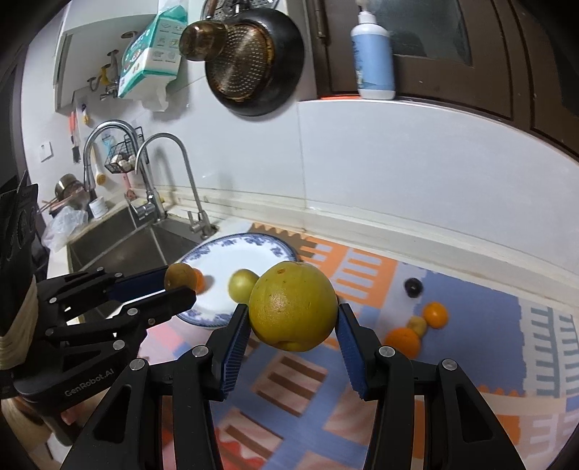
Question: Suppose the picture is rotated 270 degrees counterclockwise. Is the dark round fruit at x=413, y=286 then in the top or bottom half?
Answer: Bottom.

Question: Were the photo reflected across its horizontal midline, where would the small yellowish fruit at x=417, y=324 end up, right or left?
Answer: Right.

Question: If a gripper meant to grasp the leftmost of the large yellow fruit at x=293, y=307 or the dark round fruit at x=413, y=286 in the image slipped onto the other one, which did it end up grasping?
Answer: The dark round fruit.

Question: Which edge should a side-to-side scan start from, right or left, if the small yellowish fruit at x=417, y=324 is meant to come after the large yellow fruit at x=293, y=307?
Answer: Left.

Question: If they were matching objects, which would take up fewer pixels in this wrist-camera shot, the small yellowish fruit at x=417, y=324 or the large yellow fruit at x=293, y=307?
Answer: The small yellowish fruit.

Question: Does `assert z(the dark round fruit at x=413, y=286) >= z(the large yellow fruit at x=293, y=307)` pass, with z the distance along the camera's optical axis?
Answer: Yes.

